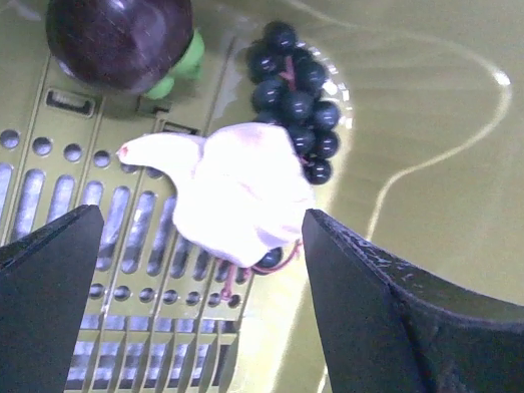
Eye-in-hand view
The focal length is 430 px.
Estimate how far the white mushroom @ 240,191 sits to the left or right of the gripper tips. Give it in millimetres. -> 17 to the right
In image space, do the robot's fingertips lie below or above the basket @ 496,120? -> below
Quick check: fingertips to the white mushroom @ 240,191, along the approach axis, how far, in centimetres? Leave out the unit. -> 5
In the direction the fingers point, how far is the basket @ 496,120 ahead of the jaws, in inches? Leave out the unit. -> 4
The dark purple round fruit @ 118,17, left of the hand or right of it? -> left
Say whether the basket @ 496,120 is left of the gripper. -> nope
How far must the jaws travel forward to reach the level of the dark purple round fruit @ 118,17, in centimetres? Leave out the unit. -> 8
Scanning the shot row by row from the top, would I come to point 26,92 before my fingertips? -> yep
